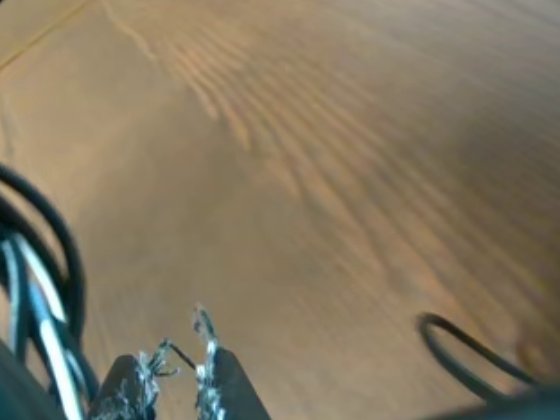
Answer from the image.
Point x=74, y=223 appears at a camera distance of 19.0 inches.
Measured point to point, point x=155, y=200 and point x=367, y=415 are 9.5 inches apart.
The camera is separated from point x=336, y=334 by 12.8 inches.
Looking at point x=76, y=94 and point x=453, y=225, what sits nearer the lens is point x=453, y=225.
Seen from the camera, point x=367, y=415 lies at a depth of 11.5 inches.
